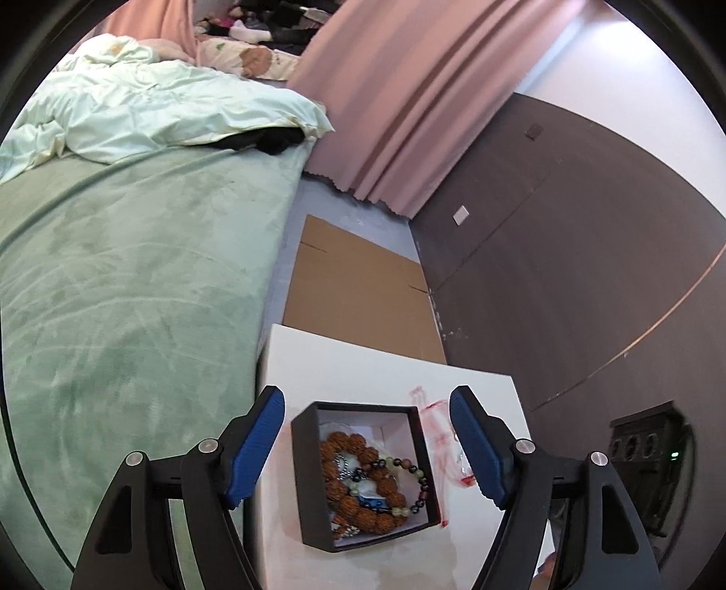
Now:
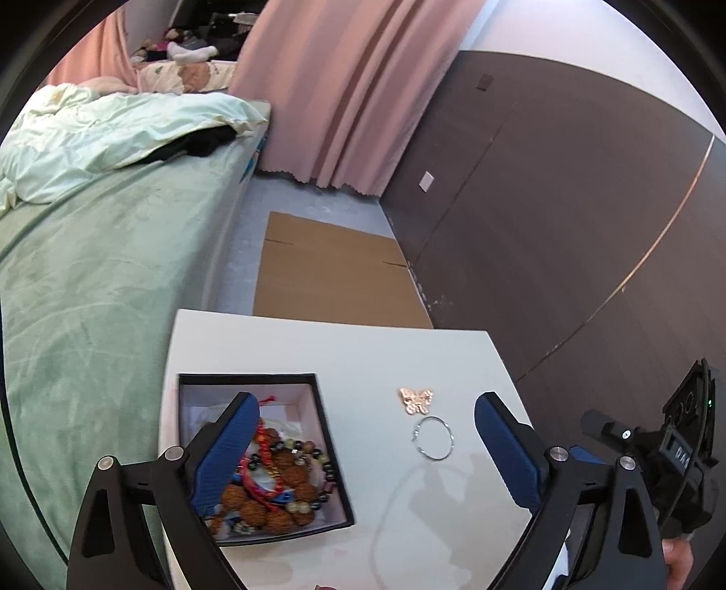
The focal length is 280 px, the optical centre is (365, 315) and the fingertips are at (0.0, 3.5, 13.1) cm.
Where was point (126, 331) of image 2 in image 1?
[217, 337]
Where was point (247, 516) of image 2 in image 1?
[363, 521]
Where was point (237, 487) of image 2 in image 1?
[352, 498]
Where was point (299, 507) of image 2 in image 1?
[402, 511]
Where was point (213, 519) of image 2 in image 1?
[340, 525]
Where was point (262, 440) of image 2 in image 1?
[366, 457]
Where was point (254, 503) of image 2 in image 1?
[367, 510]
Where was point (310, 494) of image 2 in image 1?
[402, 501]
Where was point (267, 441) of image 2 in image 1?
[369, 458]
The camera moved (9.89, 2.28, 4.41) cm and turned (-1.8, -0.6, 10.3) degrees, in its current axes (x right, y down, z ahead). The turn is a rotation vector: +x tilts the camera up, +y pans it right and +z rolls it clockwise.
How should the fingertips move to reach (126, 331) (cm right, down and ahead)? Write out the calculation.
Match in image 1: (217, 337)
Lens distortion: too large to triangulate
Depth ≈ 19.8 cm
Right of the camera ≈ -23.2 cm
Down from the camera ≈ 1.6 cm
Offset = (right, down, depth) − fingertips = (-23.2, 1.6, 19.8) − (0.0, 3.5, 13.1) = (-23.2, -1.9, 6.7) cm
Would closing now pinch that exact spot? no
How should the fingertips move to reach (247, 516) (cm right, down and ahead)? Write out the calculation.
Match in image 1: (363, 521)
Lens distortion: too large to triangulate
Depth ≈ 12.7 cm
Right of the camera ≈ -7.2 cm
Down from the camera ≈ 12.3 cm
Offset = (right, down, depth) − fingertips = (-7.2, 12.3, 12.7) − (0.0, 3.5, 13.1) = (-7.2, 8.8, -0.4) cm
Would closing now pinch that exact spot? no
